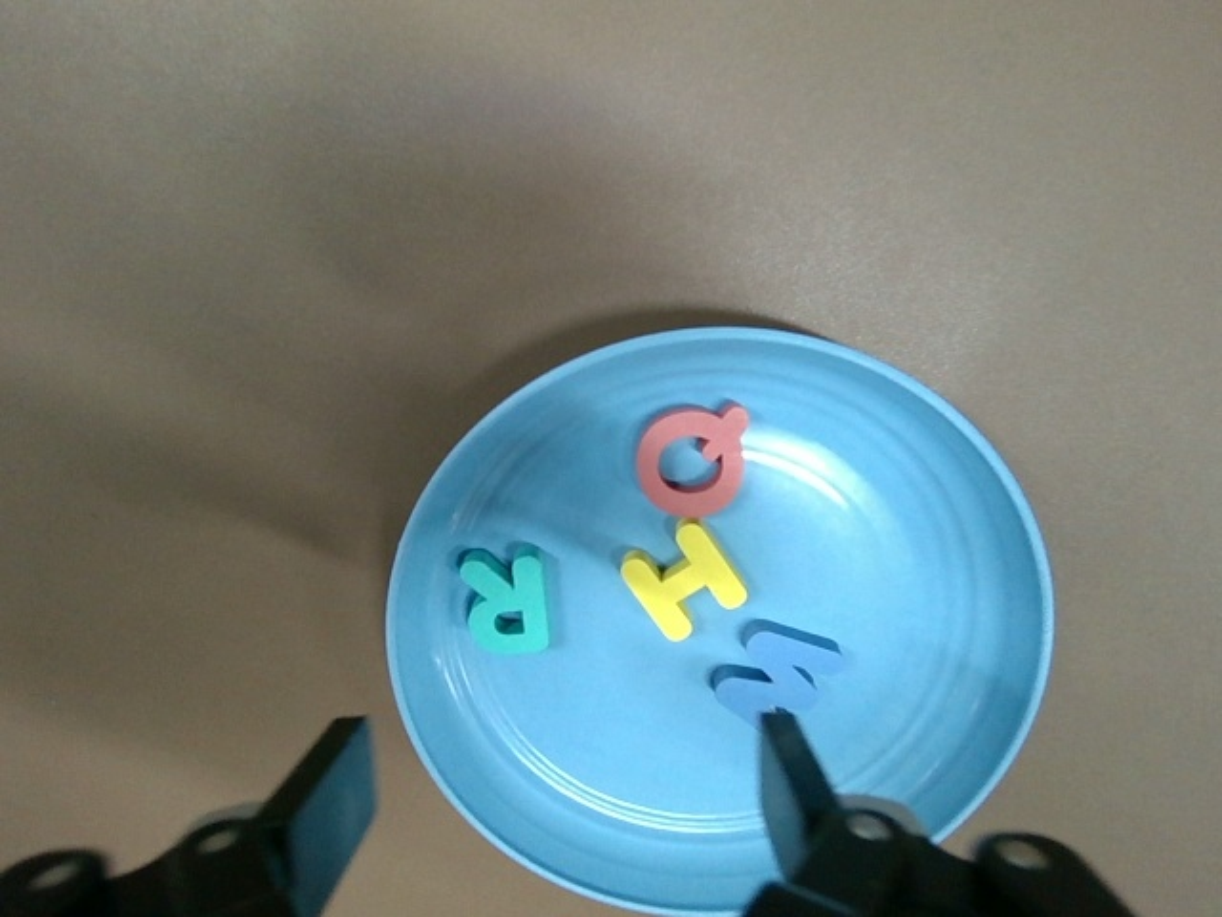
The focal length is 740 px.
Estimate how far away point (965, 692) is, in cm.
22.9
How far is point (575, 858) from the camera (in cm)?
24.9
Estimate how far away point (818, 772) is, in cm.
12.4
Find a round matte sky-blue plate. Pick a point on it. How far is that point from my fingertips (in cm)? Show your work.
Where the fingertips would meet: pixel (566, 730), depth ~ 16.4 cm
Round matte sky-blue plate: pixel (573, 803), depth ~ 25.3 cm
Ahead = object depth - fingertip depth = 25.3 - 16.4 = 8.9 cm
Right of the fingertips ~ -0.4 cm
Down from the fingertips ~ 5.8 cm
Distance = sqrt(ahead**2 + right**2 + down**2) = sqrt(8.9**2 + (-0.4)**2 + 5.8**2) = 10.6 cm
